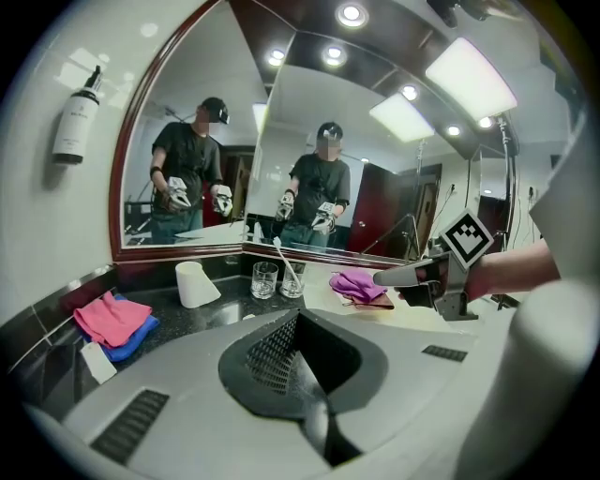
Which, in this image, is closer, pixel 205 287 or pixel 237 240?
pixel 205 287

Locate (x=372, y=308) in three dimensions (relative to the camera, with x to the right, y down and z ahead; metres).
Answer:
(0.220, 0.211, 0.354)

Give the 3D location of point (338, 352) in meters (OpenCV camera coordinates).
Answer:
(0.023, 0.063, 0.061)

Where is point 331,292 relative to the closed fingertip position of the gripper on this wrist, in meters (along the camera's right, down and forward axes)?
(0.103, 0.127, 0.316)

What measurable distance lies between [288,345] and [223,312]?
31.0cm

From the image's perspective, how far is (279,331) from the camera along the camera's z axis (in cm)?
7.7

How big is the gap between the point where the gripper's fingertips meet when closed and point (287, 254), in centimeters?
38.5

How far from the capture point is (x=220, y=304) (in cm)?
33.4

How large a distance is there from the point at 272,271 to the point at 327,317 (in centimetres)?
36.5

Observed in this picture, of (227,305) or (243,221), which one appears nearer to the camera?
(227,305)

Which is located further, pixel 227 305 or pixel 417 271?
pixel 227 305

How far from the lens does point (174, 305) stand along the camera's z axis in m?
0.272

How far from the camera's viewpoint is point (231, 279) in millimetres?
457

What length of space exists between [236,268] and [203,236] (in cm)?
16.5

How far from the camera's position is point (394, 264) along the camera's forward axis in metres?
0.566

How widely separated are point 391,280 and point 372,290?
215 millimetres

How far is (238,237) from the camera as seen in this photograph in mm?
458

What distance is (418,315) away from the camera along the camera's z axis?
0.402 m

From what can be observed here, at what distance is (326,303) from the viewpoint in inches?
17.15

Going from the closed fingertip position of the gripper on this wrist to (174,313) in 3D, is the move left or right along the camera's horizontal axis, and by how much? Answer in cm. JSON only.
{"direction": "left", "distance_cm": 30.0}

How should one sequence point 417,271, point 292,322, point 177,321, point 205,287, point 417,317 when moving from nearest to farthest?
point 292,322 < point 417,271 < point 177,321 < point 205,287 < point 417,317

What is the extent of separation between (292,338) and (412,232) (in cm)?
112.2

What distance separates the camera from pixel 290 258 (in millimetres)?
495

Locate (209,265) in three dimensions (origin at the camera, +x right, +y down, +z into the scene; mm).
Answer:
(-276, 93, 401)

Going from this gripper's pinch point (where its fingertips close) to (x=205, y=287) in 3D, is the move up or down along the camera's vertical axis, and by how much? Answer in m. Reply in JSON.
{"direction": "down", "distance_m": 0.077}

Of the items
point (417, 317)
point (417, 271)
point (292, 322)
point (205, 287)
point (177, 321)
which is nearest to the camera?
point (292, 322)

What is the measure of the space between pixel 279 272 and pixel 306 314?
1.388 ft
